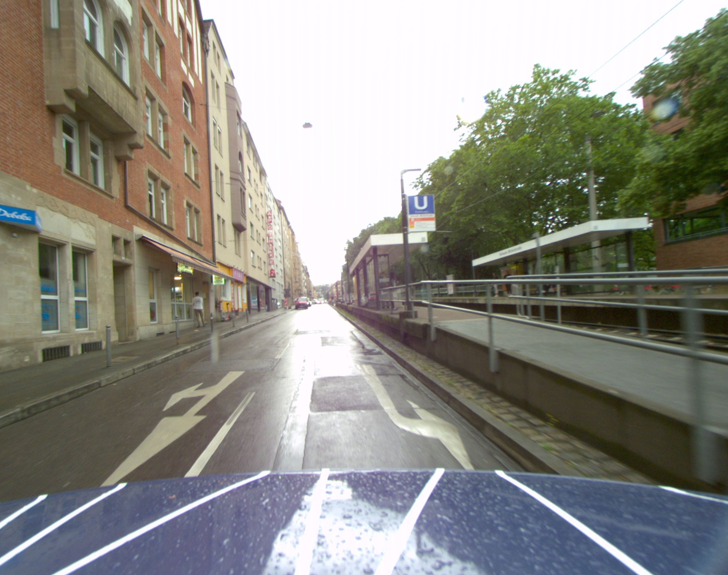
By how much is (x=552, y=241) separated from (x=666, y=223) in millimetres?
21274

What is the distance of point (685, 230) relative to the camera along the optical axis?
97.5ft

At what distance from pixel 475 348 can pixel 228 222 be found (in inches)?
921

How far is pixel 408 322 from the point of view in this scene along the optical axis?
27.2ft

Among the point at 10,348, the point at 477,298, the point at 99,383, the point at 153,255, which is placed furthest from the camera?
the point at 477,298

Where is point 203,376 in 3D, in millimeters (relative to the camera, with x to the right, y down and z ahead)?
(-3605, 1984, 7122)

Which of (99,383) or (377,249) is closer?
(99,383)

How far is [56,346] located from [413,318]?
355 inches

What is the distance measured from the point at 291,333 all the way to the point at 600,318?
13199mm

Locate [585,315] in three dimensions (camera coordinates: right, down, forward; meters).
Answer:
(9.48, 1.26, 15.96)

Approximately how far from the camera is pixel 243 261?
28739 millimetres

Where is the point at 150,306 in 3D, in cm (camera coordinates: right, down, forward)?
(-876, 77, 1288)

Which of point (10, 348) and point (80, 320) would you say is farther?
point (80, 320)

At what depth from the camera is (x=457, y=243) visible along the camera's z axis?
3994cm

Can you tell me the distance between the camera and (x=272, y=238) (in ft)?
158

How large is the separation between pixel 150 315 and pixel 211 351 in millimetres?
4128

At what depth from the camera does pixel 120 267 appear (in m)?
10.7

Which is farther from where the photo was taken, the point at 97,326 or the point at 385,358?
the point at 97,326

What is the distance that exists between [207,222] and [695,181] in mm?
23672

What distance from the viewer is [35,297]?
709cm

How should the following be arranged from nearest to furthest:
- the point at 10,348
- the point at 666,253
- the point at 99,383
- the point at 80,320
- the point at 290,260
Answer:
the point at 99,383 < the point at 10,348 < the point at 80,320 < the point at 666,253 < the point at 290,260

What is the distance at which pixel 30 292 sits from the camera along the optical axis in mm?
6980

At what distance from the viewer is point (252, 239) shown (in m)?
31.8
